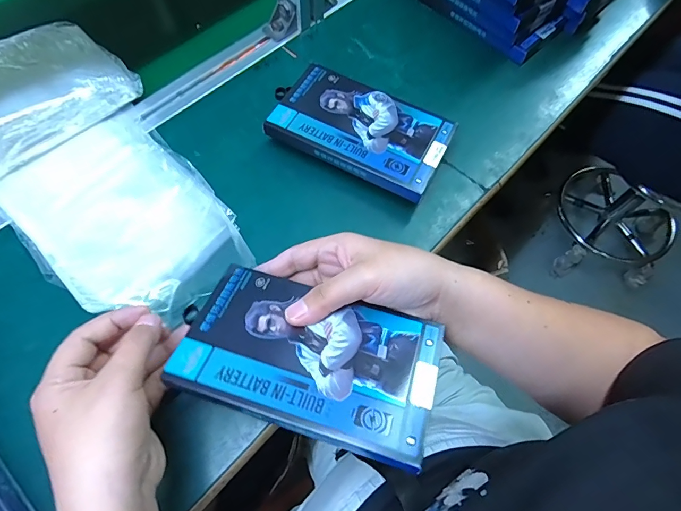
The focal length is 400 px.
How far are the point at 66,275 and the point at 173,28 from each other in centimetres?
59.3

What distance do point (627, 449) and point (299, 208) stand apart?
0.30 m

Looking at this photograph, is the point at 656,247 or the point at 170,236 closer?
the point at 170,236

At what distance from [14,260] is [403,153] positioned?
0.35 metres

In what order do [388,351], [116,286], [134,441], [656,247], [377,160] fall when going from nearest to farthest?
[134,441] < [388,351] < [116,286] < [377,160] < [656,247]

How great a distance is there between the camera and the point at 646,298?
1.21 metres

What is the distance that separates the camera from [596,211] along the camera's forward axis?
116.4cm

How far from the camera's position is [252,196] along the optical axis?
383 mm

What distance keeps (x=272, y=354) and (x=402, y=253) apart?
109 millimetres

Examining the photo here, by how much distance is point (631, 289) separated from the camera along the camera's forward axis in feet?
3.81

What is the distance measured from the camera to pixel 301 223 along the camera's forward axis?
37.4 cm

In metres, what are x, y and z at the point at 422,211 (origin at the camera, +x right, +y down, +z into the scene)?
(0.079, -0.042, 0.387)

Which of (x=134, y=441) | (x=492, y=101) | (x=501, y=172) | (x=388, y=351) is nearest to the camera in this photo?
(x=134, y=441)

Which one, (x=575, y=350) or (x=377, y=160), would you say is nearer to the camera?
(x=575, y=350)

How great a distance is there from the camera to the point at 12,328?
1.051 feet

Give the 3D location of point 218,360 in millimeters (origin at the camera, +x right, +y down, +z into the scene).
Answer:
(-78, 67, 255)

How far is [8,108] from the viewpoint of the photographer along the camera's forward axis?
35.6 cm

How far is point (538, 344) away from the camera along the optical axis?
287 mm

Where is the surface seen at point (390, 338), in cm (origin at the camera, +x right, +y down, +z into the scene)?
(3.3, 5.6, 26.9)

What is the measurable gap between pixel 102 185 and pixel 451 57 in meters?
0.41

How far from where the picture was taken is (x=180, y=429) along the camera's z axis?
305 mm

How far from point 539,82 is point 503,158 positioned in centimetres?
13.9

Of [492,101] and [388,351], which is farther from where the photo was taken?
[492,101]
